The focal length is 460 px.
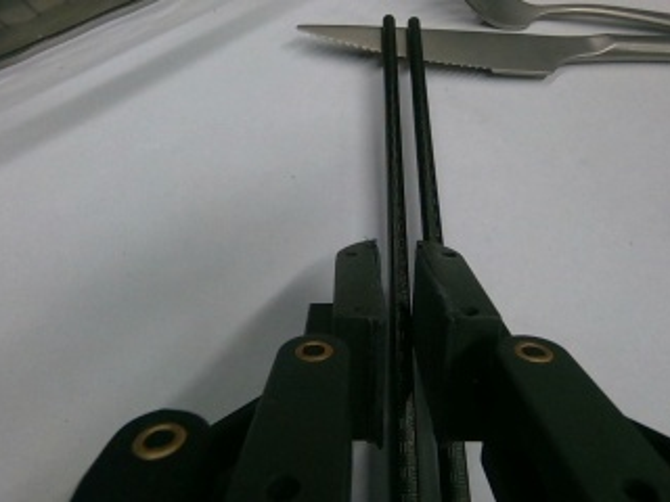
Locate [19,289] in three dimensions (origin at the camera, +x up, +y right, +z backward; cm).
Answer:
(-0.9, -7.5, -11.2)

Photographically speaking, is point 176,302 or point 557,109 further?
point 557,109

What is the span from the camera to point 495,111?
0.163 meters

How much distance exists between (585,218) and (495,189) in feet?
0.104

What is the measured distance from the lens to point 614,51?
0.604ft

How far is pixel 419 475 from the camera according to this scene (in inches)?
3.32

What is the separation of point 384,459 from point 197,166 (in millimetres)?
95

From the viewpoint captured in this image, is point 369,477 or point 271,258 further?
point 271,258

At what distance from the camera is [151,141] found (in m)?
0.137

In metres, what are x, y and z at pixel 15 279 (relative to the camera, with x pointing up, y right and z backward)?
(-0.007, -0.077, -0.113)

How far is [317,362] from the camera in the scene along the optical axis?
6.6 centimetres

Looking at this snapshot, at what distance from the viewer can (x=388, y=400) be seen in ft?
0.300

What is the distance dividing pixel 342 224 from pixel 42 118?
0.304 feet

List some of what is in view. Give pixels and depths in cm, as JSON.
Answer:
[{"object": "steel knife", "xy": [499, 53], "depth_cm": 17.2}]

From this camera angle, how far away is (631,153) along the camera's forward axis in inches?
6.43

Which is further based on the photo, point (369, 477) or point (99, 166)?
point (99, 166)

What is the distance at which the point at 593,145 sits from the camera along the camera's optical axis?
0.533ft

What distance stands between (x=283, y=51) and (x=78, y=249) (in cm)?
9.6
